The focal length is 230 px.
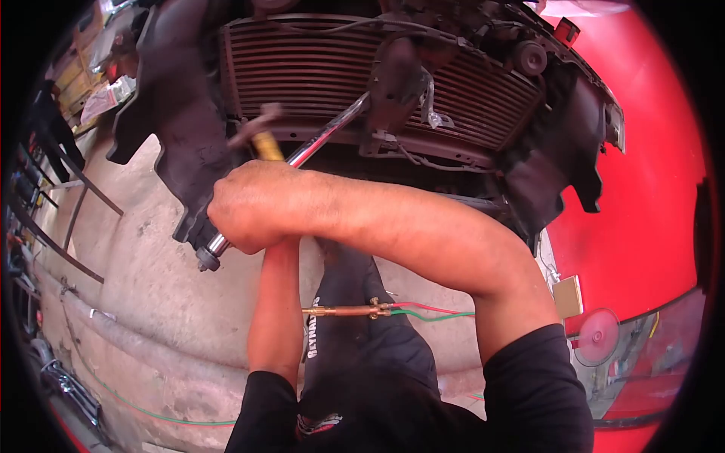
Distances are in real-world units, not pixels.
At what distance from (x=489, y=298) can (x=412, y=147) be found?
1.344 ft

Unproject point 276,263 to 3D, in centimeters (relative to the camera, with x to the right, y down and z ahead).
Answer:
(-11.8, 3.8, 31.2)

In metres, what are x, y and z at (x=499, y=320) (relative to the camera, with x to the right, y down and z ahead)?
(0.125, 0.075, 0.169)

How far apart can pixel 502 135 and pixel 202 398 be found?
1.431m

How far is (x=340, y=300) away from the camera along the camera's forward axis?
644 millimetres

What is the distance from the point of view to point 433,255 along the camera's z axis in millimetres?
185

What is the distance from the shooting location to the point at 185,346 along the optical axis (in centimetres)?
74.8

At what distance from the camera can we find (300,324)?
345mm

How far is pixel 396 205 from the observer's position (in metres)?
0.182

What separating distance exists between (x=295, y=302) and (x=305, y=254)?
2.182ft

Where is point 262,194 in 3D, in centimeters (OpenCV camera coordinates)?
(-8.4, -3.6, 18.5)

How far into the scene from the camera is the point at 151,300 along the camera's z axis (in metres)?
0.783

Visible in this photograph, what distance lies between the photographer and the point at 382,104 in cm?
32.8

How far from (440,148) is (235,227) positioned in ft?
1.583

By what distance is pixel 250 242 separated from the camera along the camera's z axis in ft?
0.671

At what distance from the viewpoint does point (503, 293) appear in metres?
0.173

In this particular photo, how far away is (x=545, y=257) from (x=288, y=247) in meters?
1.760
